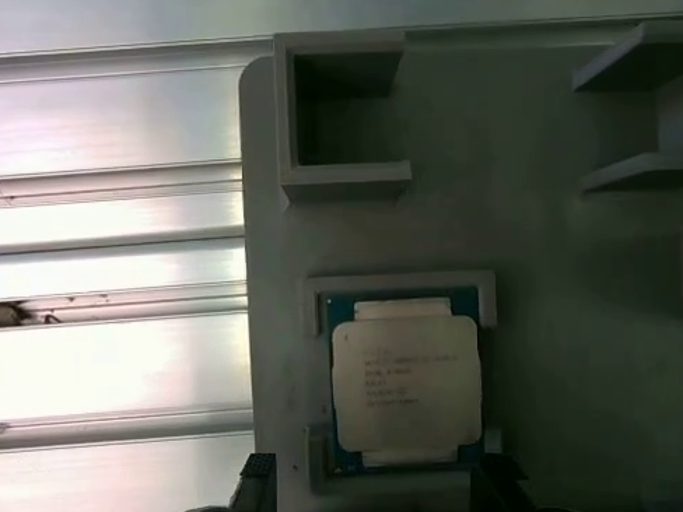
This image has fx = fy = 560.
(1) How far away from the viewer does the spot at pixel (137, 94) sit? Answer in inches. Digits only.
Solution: 7.1
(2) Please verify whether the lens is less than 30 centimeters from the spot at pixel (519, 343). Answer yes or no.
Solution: Yes
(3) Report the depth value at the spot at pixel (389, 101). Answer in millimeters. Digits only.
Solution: 177
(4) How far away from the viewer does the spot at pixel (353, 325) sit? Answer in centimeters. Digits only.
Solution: 16.2
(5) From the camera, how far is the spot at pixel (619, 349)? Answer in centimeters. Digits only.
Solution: 17.8
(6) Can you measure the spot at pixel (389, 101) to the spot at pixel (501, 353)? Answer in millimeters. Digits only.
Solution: 88
